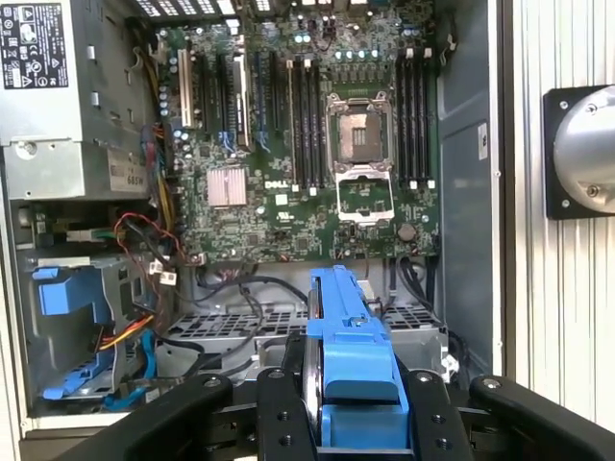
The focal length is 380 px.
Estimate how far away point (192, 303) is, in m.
0.47
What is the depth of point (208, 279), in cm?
46.8
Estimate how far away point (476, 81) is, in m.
0.34
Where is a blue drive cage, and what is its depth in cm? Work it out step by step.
Location: (366, 407)
Edges: (323, 363), (394, 354)
Size in pixels = sqrt((394 - 323)^2 + (363 - 354)^2) = 72 px
Actual size ≈ 1.9 cm
Distance = focal length * actual size / size in pixels = 380 * 1.9 / 72 = 10.0 cm
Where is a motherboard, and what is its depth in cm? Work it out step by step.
Location: (298, 112)
Edges: (169, 134), (435, 127)
Size in pixels = sqrt((435 - 169)^2 + (134 - 127)^2) = 266 px
Actual size ≈ 31.1 cm
Distance = focal length * actual size / size in pixels = 380 * 31.1 / 266 = 44.4 cm
